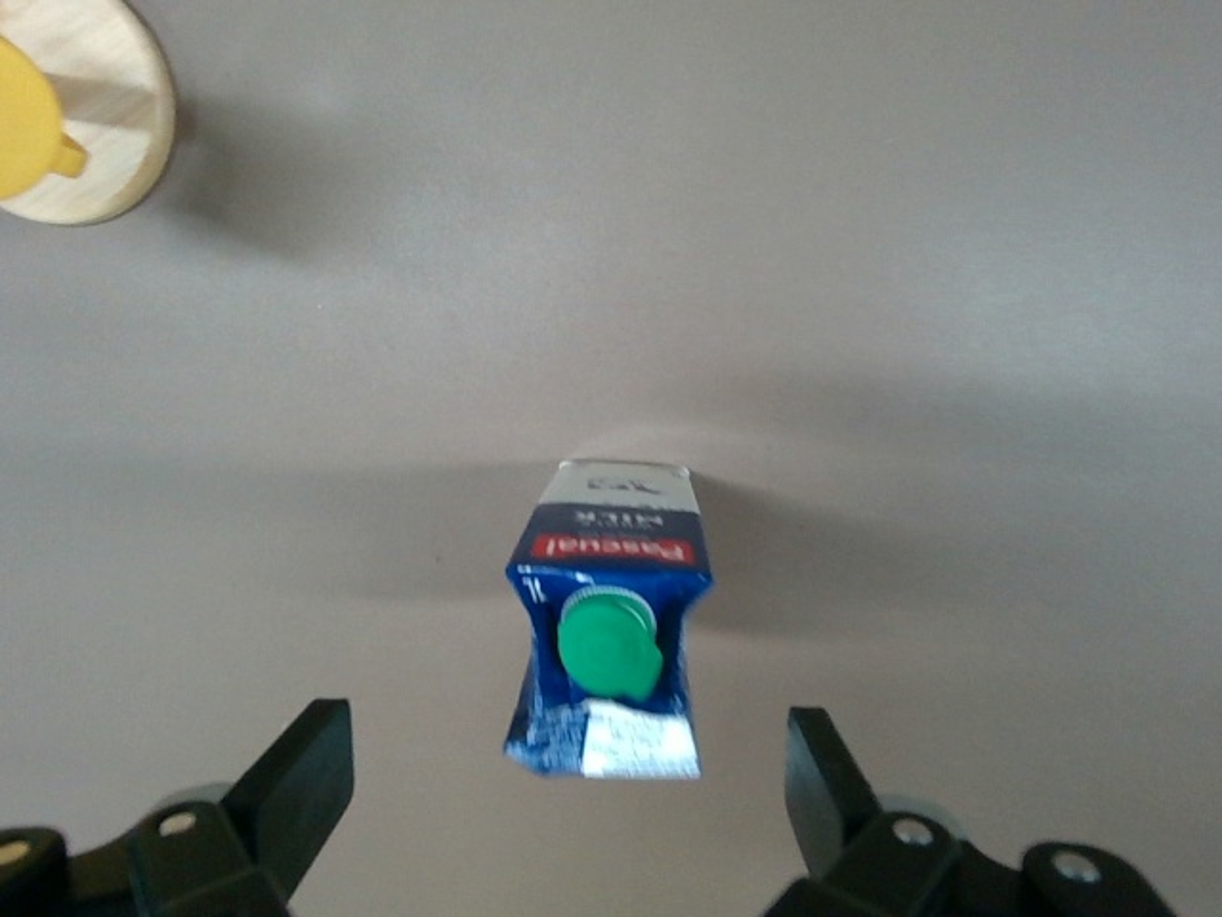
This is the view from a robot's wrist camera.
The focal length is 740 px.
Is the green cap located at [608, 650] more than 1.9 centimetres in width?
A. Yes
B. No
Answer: A
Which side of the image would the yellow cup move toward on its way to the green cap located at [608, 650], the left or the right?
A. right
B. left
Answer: A
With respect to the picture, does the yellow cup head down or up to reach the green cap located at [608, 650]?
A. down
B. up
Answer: A
